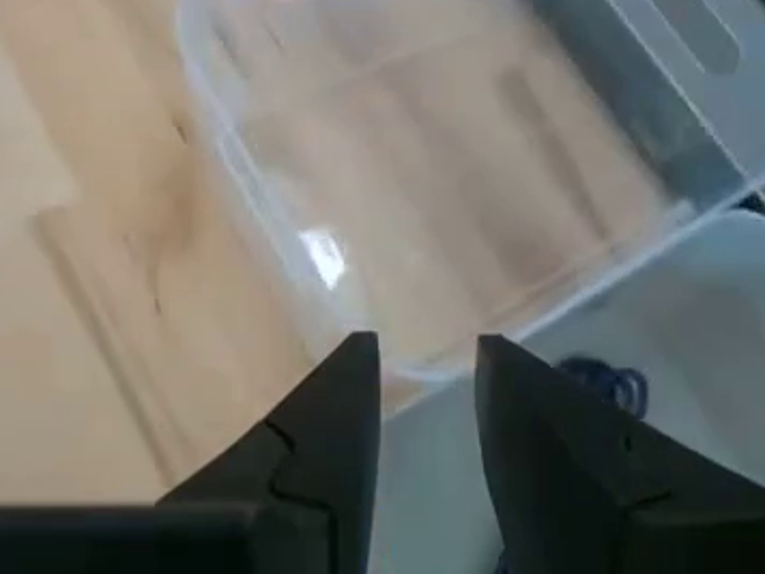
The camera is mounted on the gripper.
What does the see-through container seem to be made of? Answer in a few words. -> Clear plastic
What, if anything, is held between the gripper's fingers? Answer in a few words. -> Nothing, it's empty
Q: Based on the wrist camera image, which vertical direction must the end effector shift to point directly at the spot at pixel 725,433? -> down
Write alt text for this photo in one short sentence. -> A black two-fingered gripper hovers over a clear container and a grey bin beside a light wooden surface.
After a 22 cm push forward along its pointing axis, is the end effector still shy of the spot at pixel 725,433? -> no
